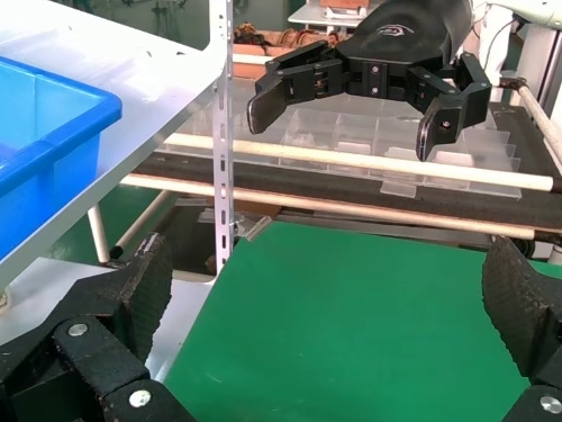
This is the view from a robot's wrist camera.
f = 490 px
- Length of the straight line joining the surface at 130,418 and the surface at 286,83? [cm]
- 26.6 cm
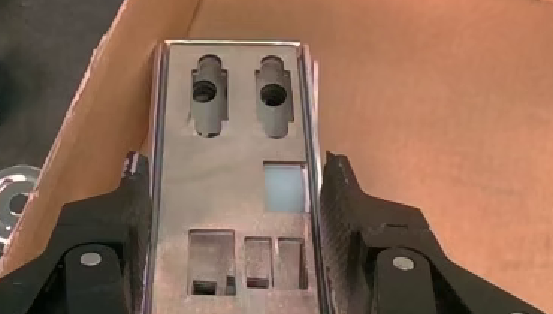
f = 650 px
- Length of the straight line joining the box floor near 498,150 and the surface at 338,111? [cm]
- 6.2 cm
